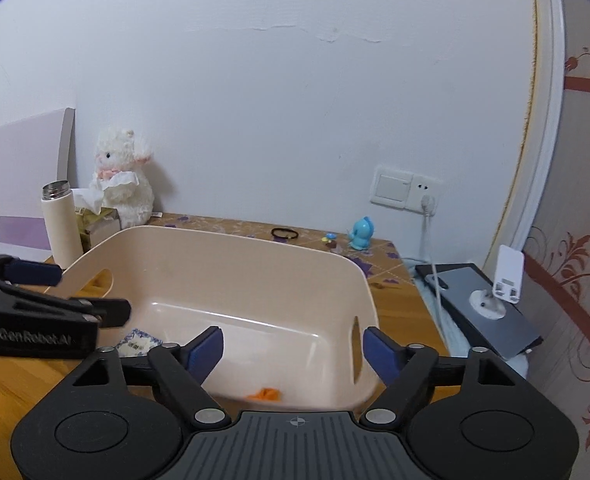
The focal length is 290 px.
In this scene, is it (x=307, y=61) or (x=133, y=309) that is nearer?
(x=133, y=309)

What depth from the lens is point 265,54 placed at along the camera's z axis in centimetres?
53.6

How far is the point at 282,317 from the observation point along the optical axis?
14.79 inches

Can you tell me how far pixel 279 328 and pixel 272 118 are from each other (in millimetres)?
450

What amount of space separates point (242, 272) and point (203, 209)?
15.44 inches

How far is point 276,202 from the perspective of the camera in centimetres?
68.7

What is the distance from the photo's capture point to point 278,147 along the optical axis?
2.065 ft

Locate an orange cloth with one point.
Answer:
[265, 394]

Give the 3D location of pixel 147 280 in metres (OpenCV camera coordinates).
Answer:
(-0.209, 0.054, 0.370)

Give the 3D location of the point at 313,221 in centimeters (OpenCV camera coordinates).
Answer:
(4.6, -4.5, 70.7)

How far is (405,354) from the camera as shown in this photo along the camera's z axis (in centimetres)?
9.8

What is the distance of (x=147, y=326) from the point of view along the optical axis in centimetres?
34.3

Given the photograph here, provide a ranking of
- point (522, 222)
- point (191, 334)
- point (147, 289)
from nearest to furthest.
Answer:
1. point (191, 334)
2. point (147, 289)
3. point (522, 222)

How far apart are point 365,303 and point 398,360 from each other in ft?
0.586

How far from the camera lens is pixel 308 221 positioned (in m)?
0.707

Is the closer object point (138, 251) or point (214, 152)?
point (138, 251)

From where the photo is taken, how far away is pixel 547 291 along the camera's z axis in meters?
0.520

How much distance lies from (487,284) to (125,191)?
2.948 ft

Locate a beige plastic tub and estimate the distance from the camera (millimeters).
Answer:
[237, 245], 347 millimeters
